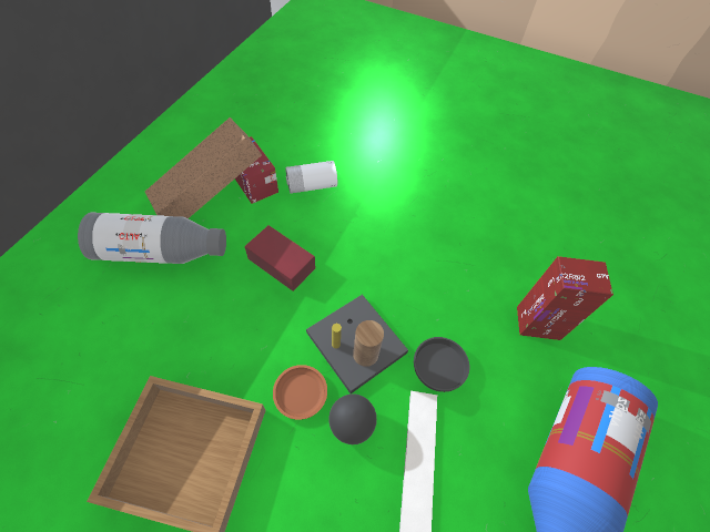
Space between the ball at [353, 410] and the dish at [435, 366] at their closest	0.057 m
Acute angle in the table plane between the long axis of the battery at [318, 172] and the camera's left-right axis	14 deg
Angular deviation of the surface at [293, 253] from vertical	90 deg
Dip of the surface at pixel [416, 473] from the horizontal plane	0 deg
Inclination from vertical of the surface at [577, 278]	90 deg
